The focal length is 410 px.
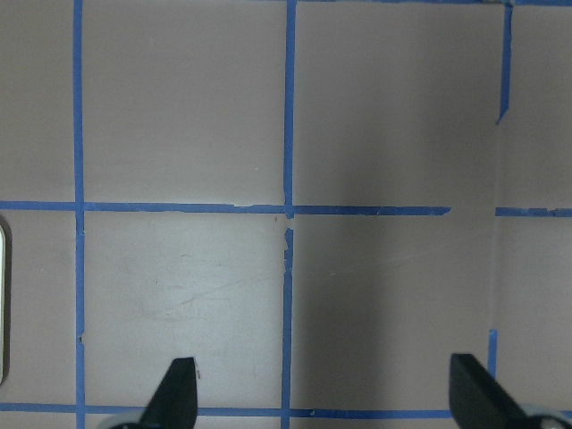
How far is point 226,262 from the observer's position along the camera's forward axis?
48.1 centimetres

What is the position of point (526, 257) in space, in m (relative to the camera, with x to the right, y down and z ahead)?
(0.276, 0.048, 0.479)

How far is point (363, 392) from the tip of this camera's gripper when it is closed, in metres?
0.368

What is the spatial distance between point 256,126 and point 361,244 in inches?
7.13

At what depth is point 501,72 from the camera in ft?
1.541

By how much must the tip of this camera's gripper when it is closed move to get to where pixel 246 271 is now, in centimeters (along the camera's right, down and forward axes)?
(-6.1, 0.6, 32.1)

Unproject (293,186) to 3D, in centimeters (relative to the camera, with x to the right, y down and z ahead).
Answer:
(0.6, -3.4, 47.6)

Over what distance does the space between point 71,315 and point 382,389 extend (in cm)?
37.5

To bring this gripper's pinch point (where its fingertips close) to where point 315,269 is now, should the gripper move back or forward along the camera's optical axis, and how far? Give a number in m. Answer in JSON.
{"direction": "forward", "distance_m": 0.321}

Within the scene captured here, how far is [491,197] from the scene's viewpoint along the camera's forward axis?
0.476m

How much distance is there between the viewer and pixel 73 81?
0.470 m

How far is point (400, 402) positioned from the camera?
19.20 inches

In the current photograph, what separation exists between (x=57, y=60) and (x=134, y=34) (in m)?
0.093

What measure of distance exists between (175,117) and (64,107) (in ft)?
0.416

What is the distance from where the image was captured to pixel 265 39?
0.468 metres

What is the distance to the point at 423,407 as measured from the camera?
48.8cm

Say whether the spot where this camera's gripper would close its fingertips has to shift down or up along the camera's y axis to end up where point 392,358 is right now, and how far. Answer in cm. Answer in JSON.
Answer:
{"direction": "down", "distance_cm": 11.0}

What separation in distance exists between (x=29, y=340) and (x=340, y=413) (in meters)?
0.376

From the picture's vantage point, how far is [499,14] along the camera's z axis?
466 millimetres

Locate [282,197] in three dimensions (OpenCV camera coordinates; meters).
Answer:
(-0.006, -0.022, 0.477)

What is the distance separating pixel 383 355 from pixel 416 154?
23.7 centimetres

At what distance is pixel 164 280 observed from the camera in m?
0.482
